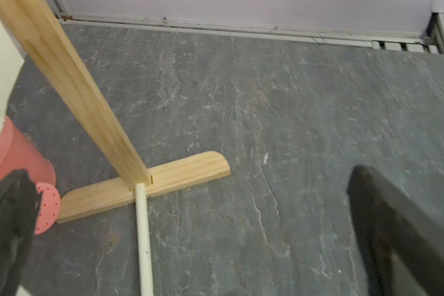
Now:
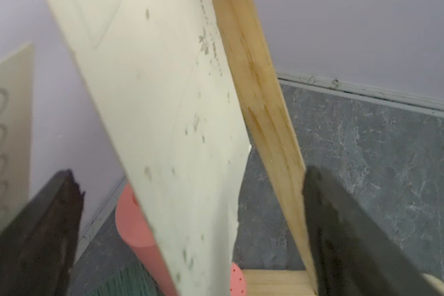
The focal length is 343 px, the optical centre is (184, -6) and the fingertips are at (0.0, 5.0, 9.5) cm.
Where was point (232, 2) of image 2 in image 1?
out of view
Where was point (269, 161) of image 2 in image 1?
[58, 85]
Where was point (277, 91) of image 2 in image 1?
[48, 21]
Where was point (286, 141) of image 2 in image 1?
[68, 64]
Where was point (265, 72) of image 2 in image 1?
[31, 4]
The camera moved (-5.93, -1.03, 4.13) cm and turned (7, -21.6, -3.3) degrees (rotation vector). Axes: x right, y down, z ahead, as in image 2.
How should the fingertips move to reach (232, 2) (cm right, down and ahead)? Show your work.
Same point in image 1: out of view, so can't triangulate
Depth ≈ 15.7 cm
Right of the camera = (x − centre x) × depth ÷ focal length = (232 − 184) × 15.7 ÷ 343 = 2.2 cm
Down from the camera = (y − centre y) × depth ÷ focal length = (2 − (-6)) × 15.7 ÷ 343 = 0.4 cm
Offset = (right, down, depth) − fingertips = (2.2, 0.4, 15.7) − (0.0, 5.0, 9.5) = (2.2, -4.6, 6.2) cm
Between the fingers? no
